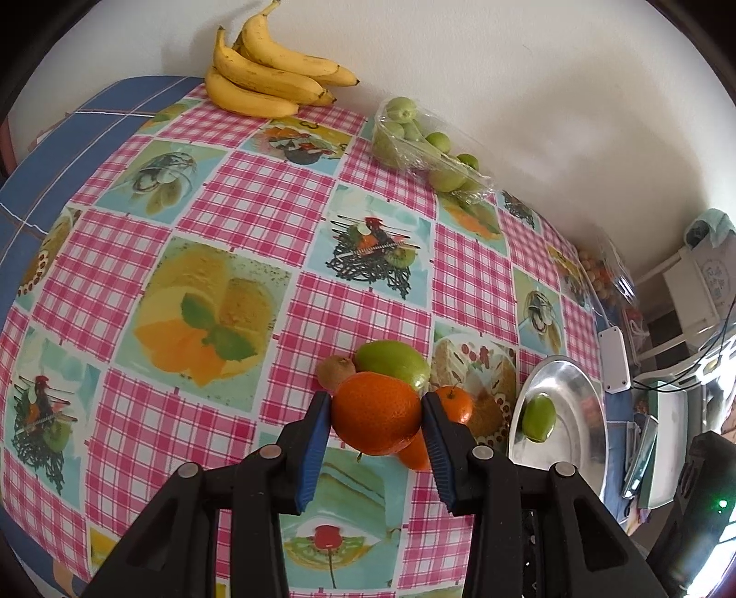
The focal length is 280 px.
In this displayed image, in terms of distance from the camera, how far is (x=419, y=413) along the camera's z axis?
4.36 inches

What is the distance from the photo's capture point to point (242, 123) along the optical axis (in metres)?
0.265

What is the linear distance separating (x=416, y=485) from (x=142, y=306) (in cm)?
25.2

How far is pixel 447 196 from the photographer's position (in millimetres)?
352

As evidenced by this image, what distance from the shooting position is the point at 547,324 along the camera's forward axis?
1.100 feet

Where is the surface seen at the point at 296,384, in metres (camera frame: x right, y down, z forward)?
(-0.054, 0.042, 0.190)

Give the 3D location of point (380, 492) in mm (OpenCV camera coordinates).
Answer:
(6, 123, 181)

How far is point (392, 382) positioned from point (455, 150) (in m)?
0.406

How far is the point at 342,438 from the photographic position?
11.1 centimetres

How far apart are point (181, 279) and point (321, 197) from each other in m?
0.156

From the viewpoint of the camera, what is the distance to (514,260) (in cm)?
35.0

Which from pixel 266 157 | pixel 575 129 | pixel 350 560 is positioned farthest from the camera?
pixel 575 129

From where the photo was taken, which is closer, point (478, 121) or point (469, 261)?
point (469, 261)

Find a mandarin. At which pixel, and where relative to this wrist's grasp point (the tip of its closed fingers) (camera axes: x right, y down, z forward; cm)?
[375,412], offset (0.1, -0.1, -2.6)

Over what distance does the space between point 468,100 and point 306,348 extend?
429 millimetres

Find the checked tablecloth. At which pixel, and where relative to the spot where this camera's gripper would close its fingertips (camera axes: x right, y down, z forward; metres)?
(258,203), offset (-0.107, -0.148, 0.100)

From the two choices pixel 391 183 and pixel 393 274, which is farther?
pixel 391 183

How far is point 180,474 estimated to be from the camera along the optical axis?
58mm

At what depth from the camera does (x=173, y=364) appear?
15.9cm
